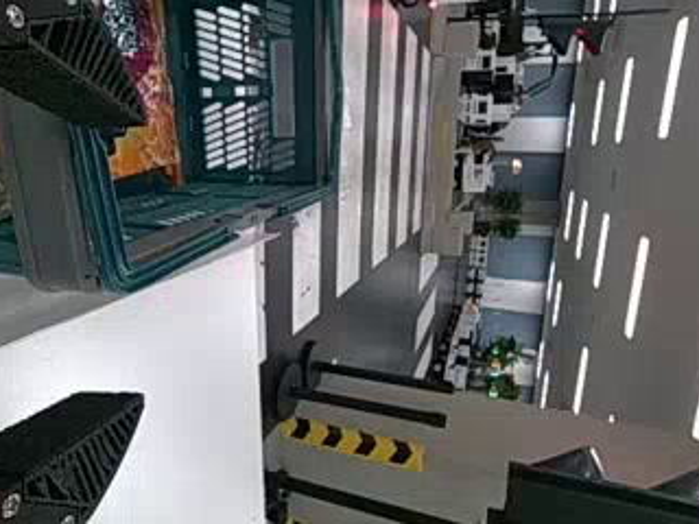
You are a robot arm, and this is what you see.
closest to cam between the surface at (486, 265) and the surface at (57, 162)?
The surface at (57, 162)
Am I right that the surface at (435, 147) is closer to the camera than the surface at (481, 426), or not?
No
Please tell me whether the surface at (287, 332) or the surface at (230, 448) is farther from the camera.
The surface at (287, 332)
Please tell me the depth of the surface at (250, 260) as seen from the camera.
2.1 feet
